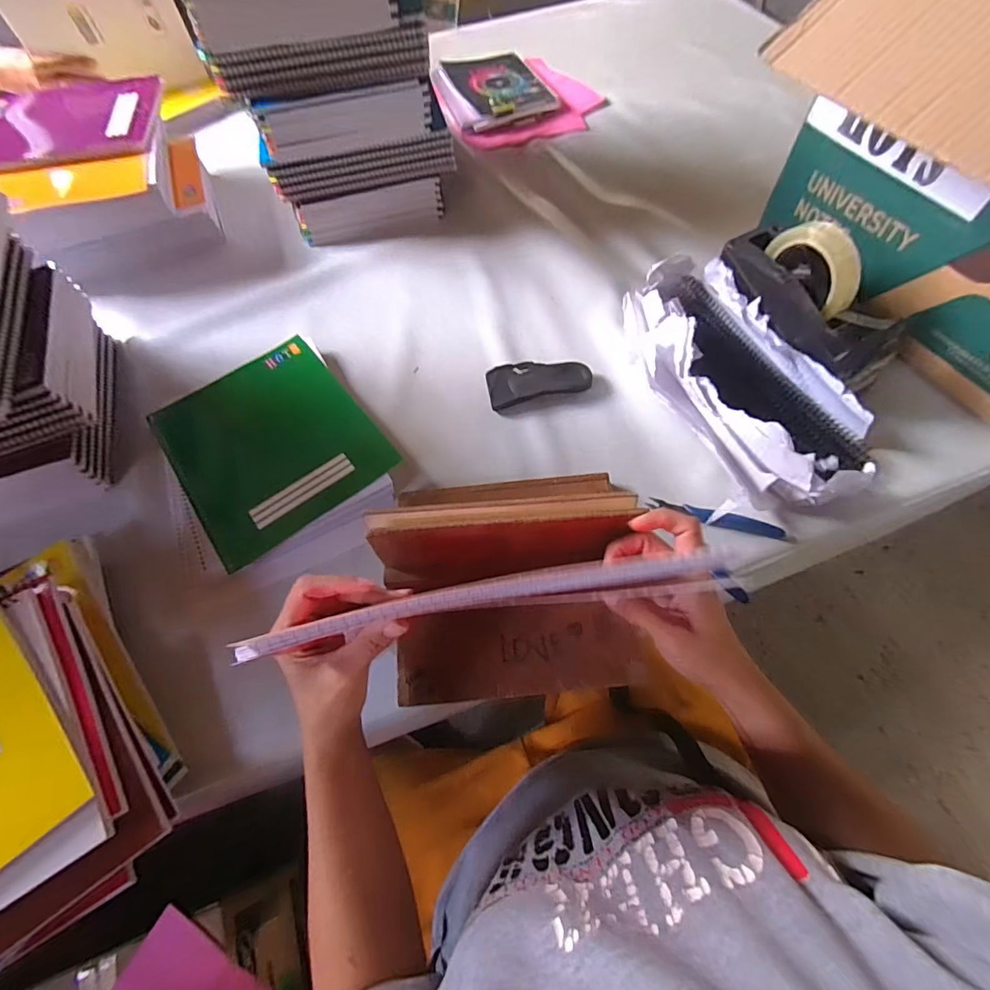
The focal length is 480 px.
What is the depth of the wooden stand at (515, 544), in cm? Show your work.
Edges: (367, 517), (636, 517)
True span ≈ 22.1 cm
Apparent span = 636 - 367 = 269 px
Depth = focal length * true span / apparent span = 480 * 22.1 / 269 = 39.4 cm
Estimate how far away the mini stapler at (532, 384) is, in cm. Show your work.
Edges: (488, 394), (589, 368)
True span ≈ 12.2 cm
Apparent span = sqrt((589 - 488)^2 + (394 - 368)^2) = 104 px
Depth = focal length * true span / apparent span = 480 * 12.2 / 104 = 56.3 cm
